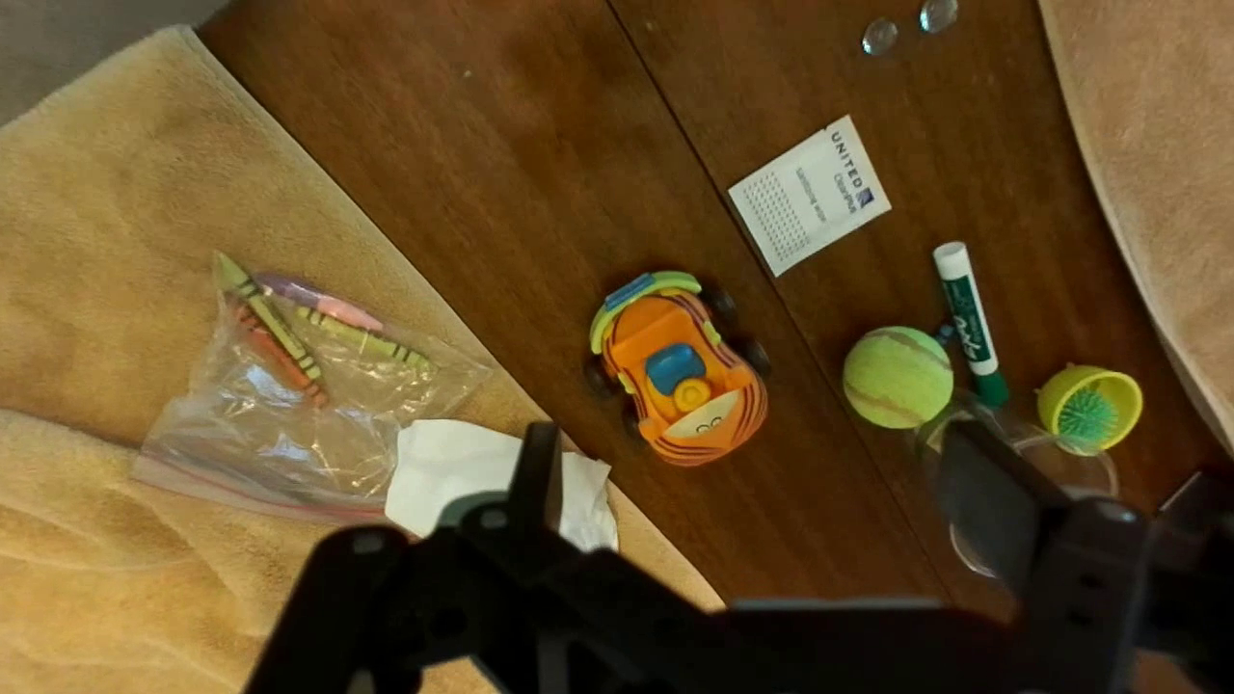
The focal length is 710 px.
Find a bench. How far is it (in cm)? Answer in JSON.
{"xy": [434, 126], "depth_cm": 38.9}
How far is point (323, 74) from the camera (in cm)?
37.6
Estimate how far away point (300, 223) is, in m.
0.398
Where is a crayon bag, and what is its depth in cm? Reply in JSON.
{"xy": [290, 435], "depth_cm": 41.5}
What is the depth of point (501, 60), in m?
0.379
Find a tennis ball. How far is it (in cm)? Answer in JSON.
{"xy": [897, 376], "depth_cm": 41.6}
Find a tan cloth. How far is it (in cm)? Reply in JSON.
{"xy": [97, 242], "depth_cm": 39.1}
